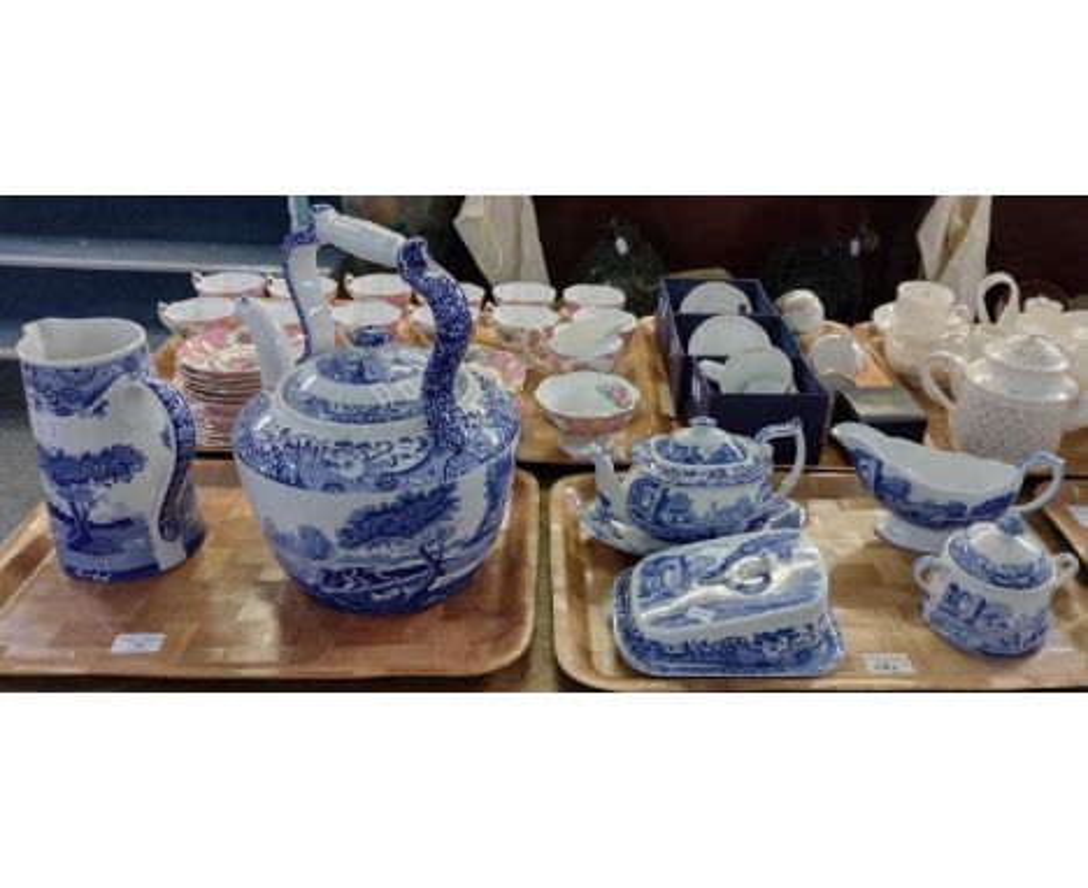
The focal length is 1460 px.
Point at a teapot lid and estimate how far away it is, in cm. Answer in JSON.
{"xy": [363, 382], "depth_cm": 119.1}
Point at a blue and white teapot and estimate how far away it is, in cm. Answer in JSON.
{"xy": [375, 440], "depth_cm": 116.9}
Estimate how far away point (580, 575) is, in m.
1.327
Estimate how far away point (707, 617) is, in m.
1.198
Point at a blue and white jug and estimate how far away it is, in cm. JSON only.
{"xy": [110, 449], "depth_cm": 123.1}
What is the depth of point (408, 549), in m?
1.199
